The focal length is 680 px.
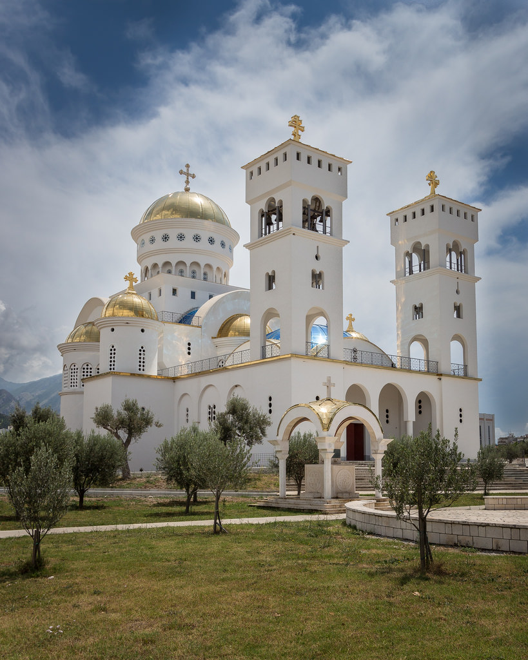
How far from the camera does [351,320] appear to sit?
36281mm

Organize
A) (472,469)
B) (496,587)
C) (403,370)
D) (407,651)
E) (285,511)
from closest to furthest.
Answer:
(407,651)
(496,587)
(472,469)
(285,511)
(403,370)

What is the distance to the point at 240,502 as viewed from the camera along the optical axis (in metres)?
19.2

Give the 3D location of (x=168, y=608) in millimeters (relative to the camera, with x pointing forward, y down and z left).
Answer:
(7359, 3039, 1040)

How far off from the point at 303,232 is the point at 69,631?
73.4 ft

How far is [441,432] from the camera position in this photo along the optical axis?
30859 mm

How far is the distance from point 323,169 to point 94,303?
19.4 metres

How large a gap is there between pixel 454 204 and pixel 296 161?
1017 centimetres

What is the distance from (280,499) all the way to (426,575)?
9326 mm

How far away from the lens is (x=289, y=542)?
11.5 metres

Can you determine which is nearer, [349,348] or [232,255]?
[349,348]

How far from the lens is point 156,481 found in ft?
82.8

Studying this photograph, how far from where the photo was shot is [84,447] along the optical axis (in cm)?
1886

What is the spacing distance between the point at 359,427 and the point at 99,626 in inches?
1021

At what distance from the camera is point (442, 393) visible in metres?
31.8

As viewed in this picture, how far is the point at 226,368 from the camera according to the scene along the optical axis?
96.3 ft

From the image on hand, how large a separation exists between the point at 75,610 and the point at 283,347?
1979 centimetres

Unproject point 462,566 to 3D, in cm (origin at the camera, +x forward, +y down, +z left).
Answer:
(881, 309, -259)

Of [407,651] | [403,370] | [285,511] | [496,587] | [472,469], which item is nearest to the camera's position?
[407,651]

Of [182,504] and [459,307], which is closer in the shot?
[182,504]

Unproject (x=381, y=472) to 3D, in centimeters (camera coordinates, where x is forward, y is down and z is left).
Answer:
(1802, 379, -313)

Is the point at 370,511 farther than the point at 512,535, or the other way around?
the point at 370,511

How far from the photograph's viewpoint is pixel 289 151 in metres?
27.9
